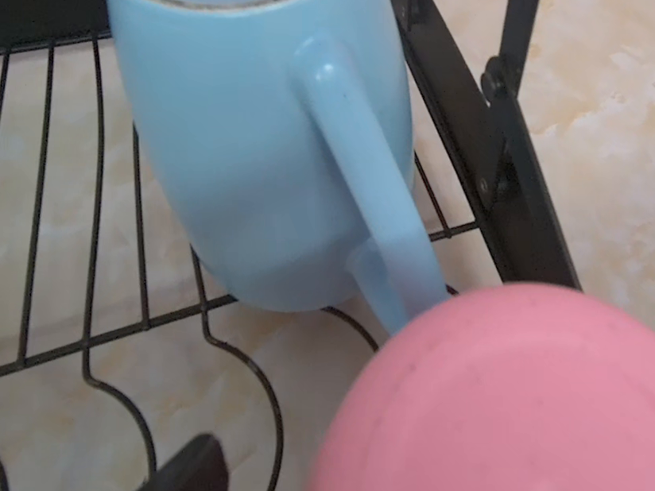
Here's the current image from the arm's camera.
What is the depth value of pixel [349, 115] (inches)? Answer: 4.8 inches
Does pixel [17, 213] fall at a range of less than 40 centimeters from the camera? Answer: Yes
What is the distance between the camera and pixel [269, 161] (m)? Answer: 0.134 meters
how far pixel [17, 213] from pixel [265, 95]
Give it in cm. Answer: 15.3 centimeters
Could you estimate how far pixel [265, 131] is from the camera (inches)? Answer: 5.0 inches
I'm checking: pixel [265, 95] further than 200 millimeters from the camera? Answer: No
